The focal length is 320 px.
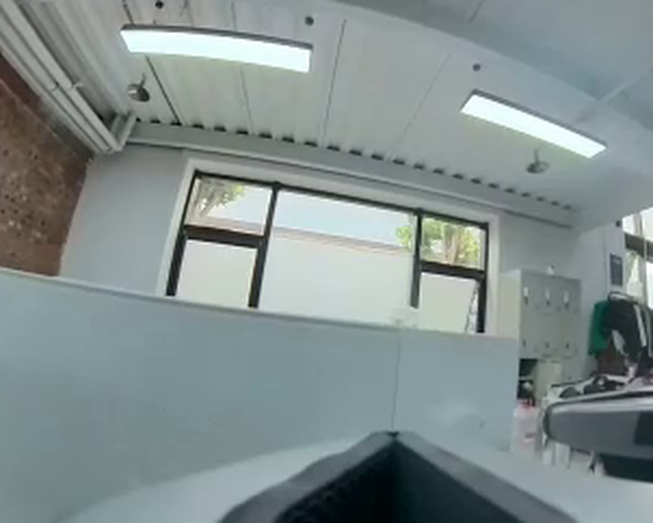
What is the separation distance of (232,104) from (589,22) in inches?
106.13

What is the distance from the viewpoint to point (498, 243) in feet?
10.66

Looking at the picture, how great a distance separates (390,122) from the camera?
8.552 feet

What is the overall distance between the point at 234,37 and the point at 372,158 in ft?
6.12

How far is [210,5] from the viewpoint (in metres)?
1.77

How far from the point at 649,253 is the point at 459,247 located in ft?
9.08

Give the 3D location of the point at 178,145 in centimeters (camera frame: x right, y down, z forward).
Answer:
(-146.0, -112.1, 308.0)

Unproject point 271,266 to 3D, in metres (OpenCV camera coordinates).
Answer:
(-0.549, 0.052, 3.276)

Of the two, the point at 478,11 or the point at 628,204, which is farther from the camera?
the point at 628,204

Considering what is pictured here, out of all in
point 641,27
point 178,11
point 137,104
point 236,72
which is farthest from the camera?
point 137,104

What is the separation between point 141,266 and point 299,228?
1551mm

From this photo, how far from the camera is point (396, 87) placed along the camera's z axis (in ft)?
7.25

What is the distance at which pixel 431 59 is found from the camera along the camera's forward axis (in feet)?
6.18

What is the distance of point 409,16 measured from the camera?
148.4cm

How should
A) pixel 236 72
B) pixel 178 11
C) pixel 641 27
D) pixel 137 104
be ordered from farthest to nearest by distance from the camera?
1. pixel 137 104
2. pixel 236 72
3. pixel 178 11
4. pixel 641 27

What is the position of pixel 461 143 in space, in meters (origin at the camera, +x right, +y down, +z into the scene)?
(1.164, -1.067, 2.649)

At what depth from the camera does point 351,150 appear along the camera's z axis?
123.16 inches

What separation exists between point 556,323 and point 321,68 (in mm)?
3141

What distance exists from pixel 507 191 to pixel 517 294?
1164mm

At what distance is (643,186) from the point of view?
2.25 metres

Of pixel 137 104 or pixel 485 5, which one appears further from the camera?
pixel 137 104

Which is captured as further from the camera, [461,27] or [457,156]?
[457,156]

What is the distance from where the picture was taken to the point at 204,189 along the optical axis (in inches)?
131.55
